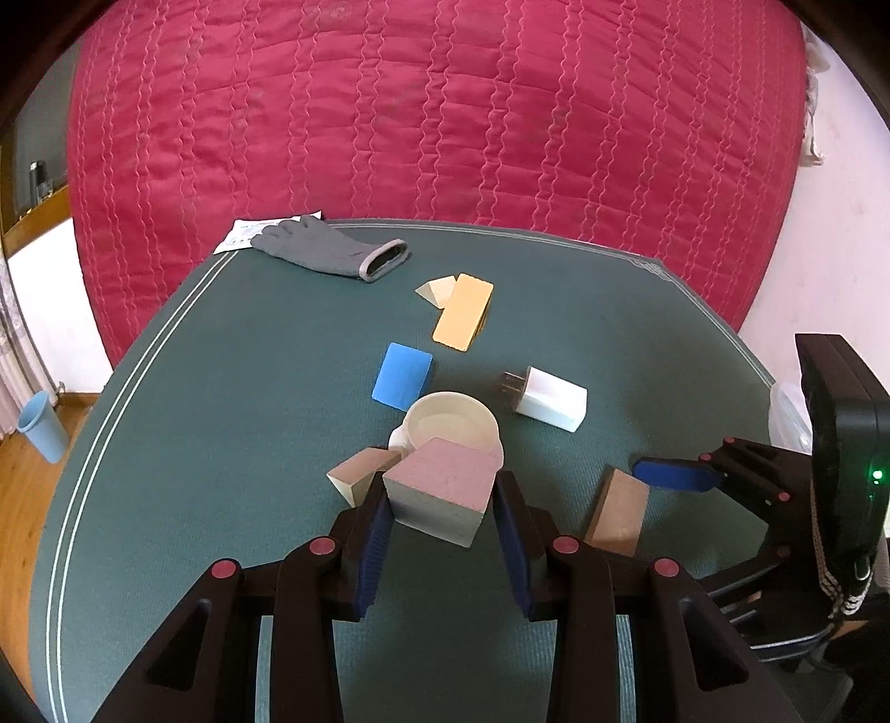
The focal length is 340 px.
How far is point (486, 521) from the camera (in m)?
0.17
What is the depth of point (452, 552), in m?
0.15
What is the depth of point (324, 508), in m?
0.16
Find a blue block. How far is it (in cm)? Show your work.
Pixel: (403, 375)
Edge pixels: (391, 406), (413, 348)
Apparent span = √((413 - 391)² + (406 - 348)²) = 62 px
Actual span ≈ 3.9 cm
Depth = focal length · actual span / apparent span = 340 · 3.9 / 62 = 21.4 cm
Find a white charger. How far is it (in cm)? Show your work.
Pixel: (545, 397)
Edge pixels: (535, 419), (551, 374)
Apparent span = √((551 - 535)² + (419 - 374)²) = 48 px
Actual span ≈ 3.1 cm
Depth = focal length · actual span / apparent span = 340 · 3.1 / 48 = 22.0 cm
